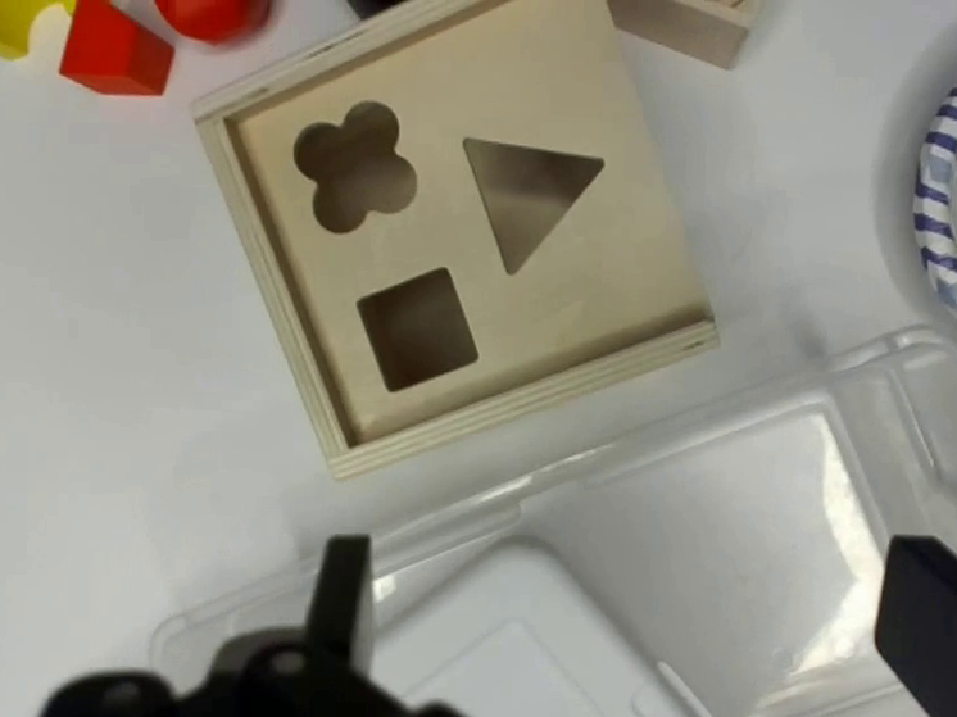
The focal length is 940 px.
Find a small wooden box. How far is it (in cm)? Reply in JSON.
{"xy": [434, 158], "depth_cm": 32.0}
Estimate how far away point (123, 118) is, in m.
0.467
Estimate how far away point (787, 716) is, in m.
0.454
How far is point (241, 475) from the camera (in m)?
0.484
